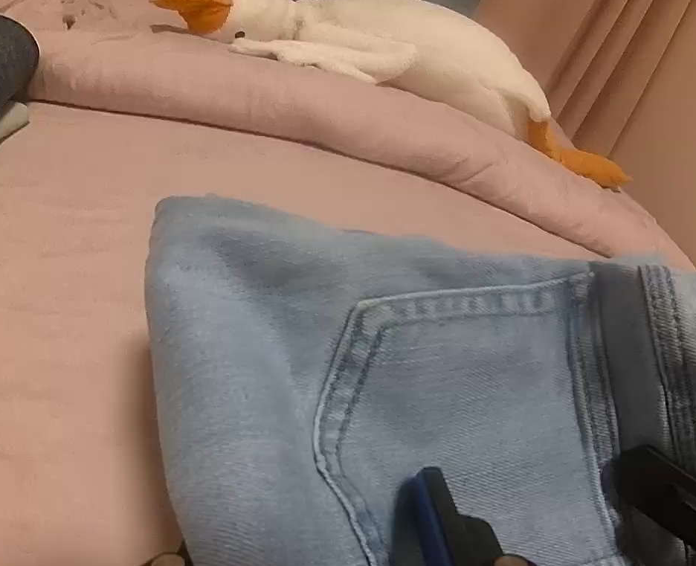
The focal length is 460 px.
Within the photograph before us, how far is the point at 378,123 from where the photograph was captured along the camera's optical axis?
524 millimetres

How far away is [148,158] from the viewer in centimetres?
37.7

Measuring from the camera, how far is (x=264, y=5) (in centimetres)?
63.2

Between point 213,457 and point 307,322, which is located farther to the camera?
point 307,322

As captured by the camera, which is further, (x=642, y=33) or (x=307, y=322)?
(x=642, y=33)

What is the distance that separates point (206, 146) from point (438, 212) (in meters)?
0.254

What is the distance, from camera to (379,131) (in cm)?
52.3

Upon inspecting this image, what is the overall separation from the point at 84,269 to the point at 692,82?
5.825 ft

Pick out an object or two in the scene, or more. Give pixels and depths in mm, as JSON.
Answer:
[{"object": "white plush goose", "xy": [384, 43], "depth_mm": 639}]

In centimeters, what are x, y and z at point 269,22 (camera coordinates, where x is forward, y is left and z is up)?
(65.2, 12.4, 42.9)

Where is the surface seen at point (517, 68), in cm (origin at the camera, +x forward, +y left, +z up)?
(71.8, -29.4, 39.4)

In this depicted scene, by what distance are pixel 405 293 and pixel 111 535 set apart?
13.9 centimetres

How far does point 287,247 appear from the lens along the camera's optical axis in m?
0.122

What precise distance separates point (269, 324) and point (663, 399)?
0.121m

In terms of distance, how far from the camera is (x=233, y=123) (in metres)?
0.477

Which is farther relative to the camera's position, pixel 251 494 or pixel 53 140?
pixel 53 140

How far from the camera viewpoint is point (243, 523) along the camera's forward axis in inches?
3.06

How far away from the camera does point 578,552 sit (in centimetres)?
9.9
